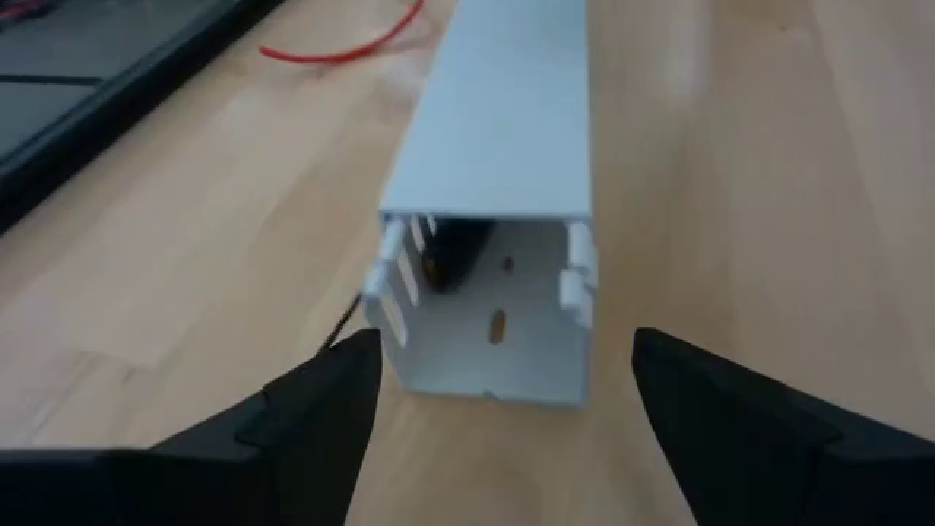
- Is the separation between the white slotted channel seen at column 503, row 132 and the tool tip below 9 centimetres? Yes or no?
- yes
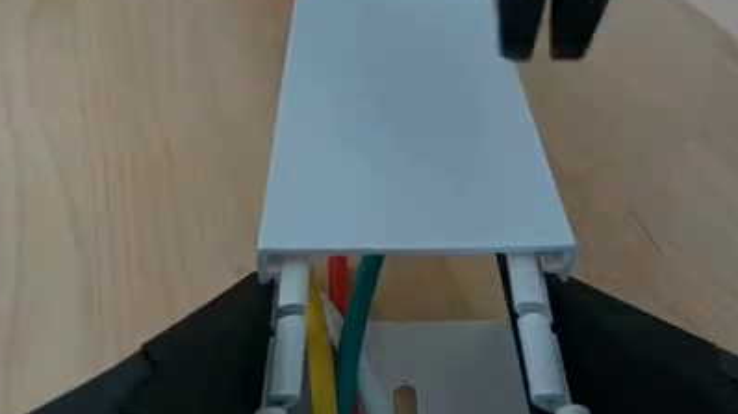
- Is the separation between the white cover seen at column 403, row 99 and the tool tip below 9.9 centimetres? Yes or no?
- yes
